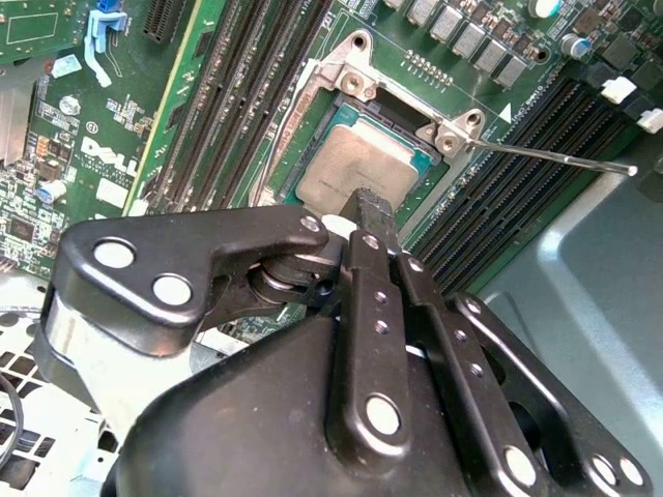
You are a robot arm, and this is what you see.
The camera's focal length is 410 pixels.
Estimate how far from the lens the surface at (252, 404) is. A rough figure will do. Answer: 6 centimeters
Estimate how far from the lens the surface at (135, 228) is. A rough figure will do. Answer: 8 centimeters
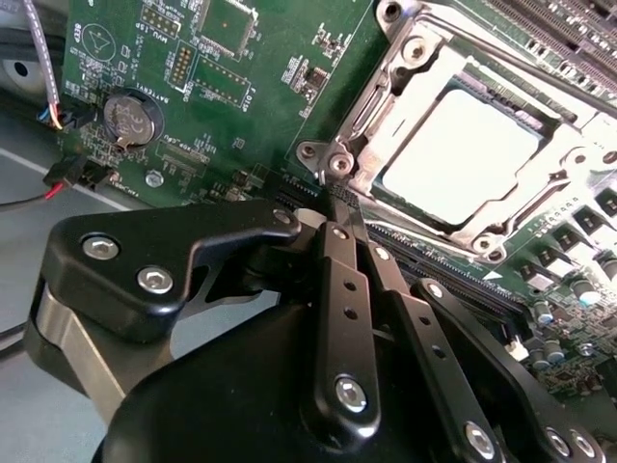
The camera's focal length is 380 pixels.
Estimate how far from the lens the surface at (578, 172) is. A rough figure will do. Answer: 13 centimeters
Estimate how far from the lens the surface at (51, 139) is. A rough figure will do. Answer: 17 centimeters
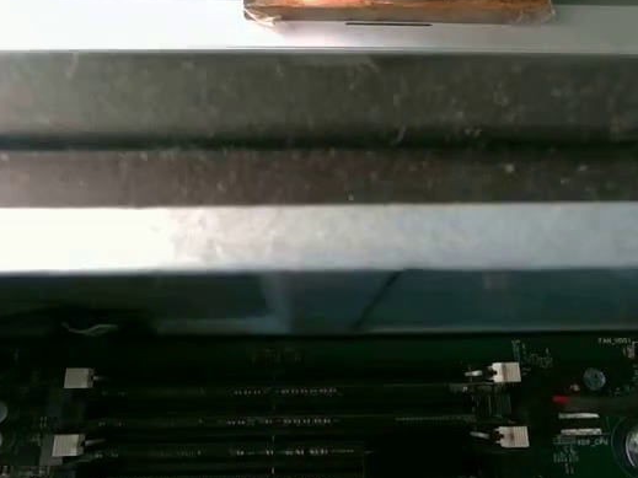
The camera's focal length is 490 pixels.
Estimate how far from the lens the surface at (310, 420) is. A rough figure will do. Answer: 17 centimeters
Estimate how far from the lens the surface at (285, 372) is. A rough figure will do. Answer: 18 centimeters
